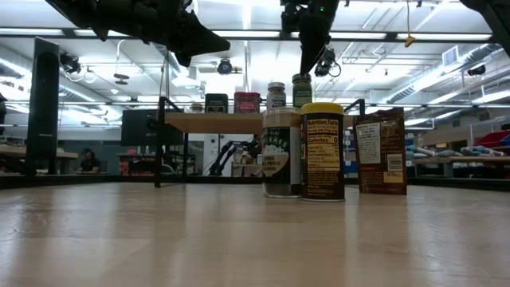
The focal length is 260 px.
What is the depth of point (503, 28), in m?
0.411
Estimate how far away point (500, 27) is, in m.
0.418
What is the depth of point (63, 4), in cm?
38.9
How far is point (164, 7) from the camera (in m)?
0.349
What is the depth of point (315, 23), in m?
0.493
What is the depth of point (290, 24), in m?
0.569
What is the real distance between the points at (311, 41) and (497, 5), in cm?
29.8
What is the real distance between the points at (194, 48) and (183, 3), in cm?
8.9
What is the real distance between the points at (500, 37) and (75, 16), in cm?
69.1
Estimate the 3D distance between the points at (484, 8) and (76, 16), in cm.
66.8
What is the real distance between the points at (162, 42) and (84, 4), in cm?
12.3
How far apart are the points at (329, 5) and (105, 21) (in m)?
0.428
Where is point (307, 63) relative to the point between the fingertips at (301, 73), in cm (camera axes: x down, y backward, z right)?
-1.4, 3.3, 0.6
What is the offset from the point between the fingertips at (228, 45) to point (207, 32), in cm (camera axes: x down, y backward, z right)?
-1.6, 1.9, -3.3
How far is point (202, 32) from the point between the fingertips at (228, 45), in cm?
4.9
